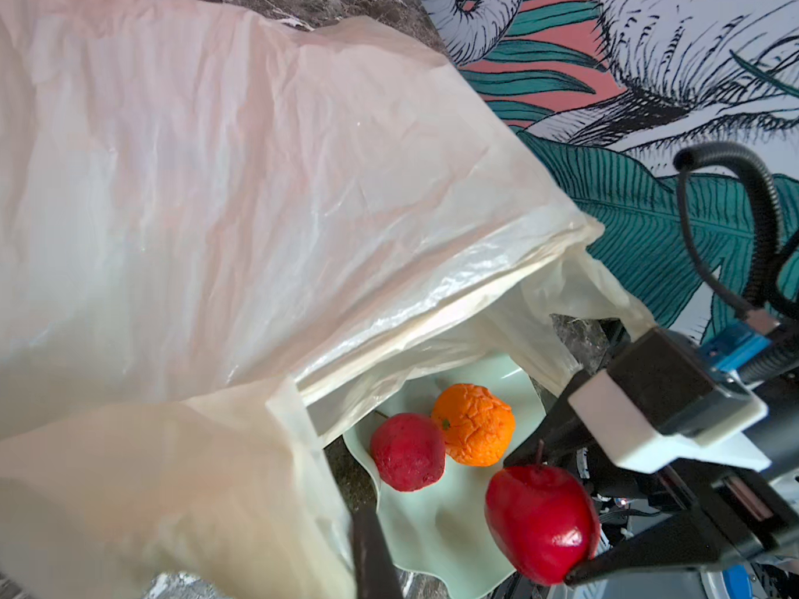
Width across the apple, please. Maybe 0.050 metres.
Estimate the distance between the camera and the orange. Its depth is about 0.326 metres.
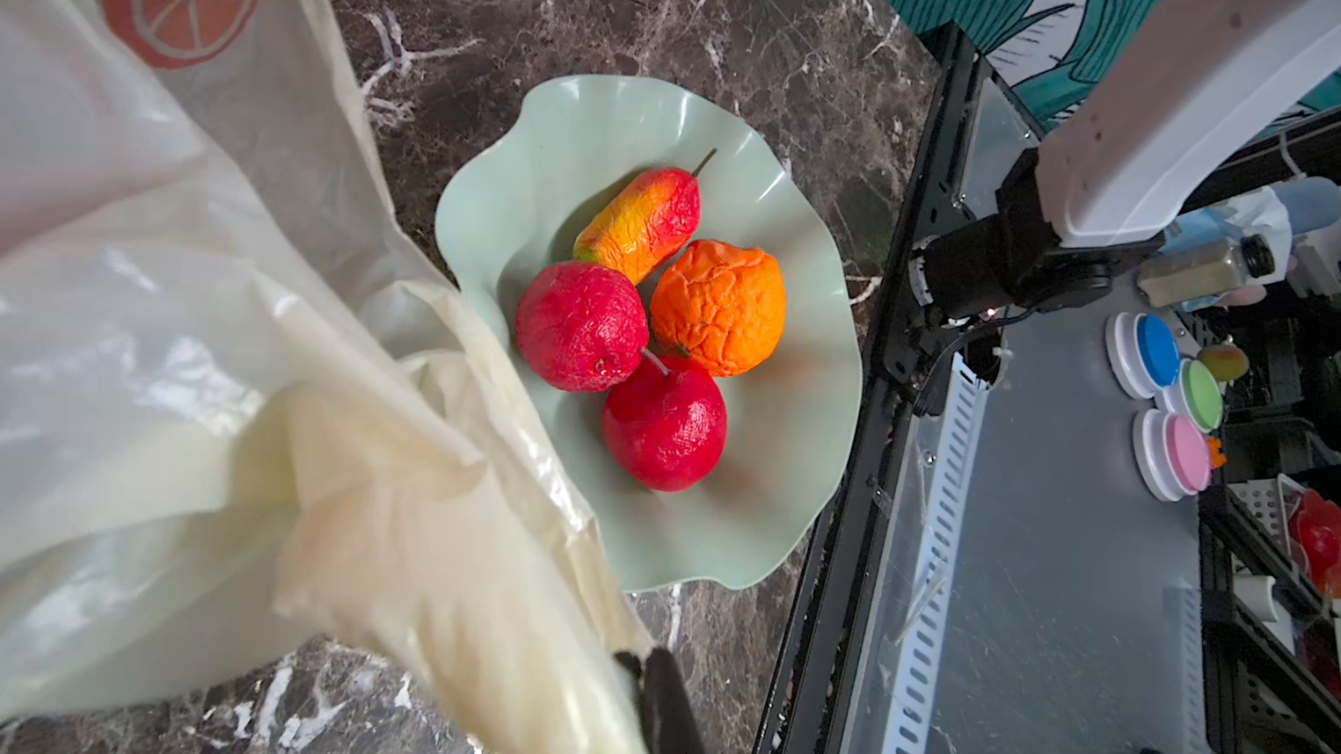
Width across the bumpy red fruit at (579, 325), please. Maybe 0.057 metres.
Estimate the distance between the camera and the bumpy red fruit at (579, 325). Its depth is about 0.245 metres.
